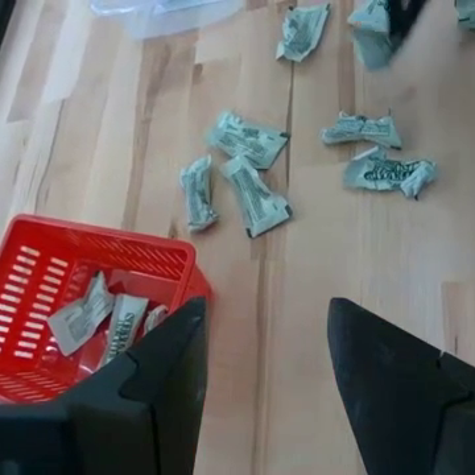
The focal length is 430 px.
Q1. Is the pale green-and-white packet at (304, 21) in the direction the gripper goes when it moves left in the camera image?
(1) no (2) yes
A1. (1)

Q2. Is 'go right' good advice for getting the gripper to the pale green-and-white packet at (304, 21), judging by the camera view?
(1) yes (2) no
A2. (1)

